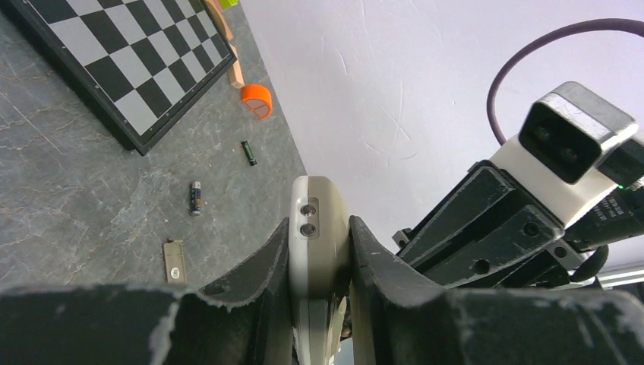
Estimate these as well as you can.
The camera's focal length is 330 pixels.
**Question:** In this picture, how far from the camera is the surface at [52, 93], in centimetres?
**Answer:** 26.7 centimetres

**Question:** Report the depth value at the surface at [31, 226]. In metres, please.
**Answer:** 0.227 metres

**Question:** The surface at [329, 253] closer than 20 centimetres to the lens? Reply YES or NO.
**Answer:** YES

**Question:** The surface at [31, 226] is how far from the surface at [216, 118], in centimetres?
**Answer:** 29.3 centimetres

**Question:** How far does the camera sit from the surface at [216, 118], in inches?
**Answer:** 19.2 inches

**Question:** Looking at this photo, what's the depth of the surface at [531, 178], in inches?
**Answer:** 7.6 inches

